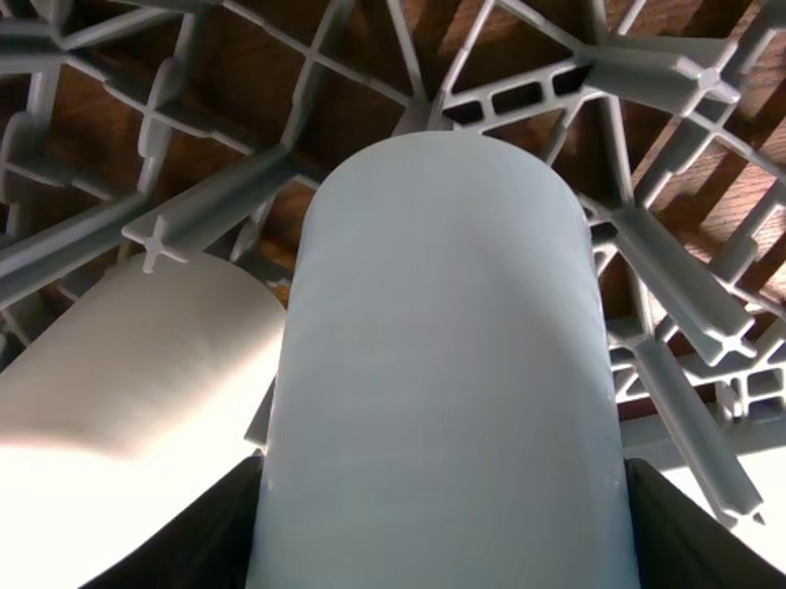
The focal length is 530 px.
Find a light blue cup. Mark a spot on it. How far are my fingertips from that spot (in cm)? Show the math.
Where the fingertips would meet: at (439, 487), depth: about 9.5 cm
Light blue cup: at (438, 328), depth: about 7.9 cm
Ahead = object depth - fingertip depth = 7.9 - 9.5 = -1.6 cm
Right of the fingertips: about 0.0 cm
Down from the fingertips: about -3.0 cm
Distance = sqrt(ahead^2 + right^2 + down^2) = sqrt((-1.6)^2 + 0.0^2 + (-3.0)^2) = 3.4 cm
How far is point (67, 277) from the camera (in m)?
0.196
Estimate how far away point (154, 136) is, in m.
0.165
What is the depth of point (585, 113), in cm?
16.8
